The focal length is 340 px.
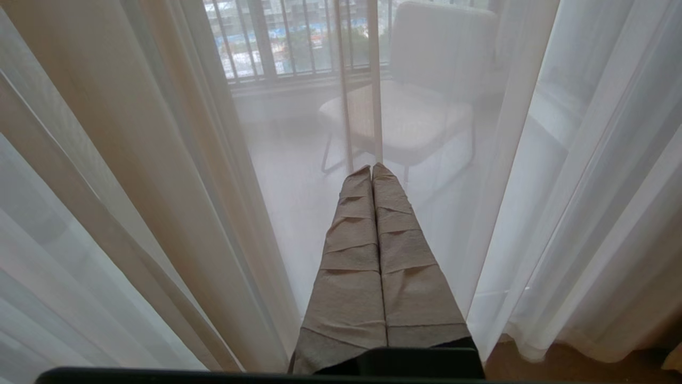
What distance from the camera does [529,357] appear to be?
1.10 m

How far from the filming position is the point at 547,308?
0.98 meters

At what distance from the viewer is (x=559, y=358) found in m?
1.12

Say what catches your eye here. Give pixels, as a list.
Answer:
- wooden floor [575, 367]
- white chair [420, 106]
- barred railing [287, 42]
- curtains [586, 187]

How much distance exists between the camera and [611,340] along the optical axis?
1.04m

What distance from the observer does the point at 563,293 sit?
3.049 ft

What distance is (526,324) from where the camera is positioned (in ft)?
3.46
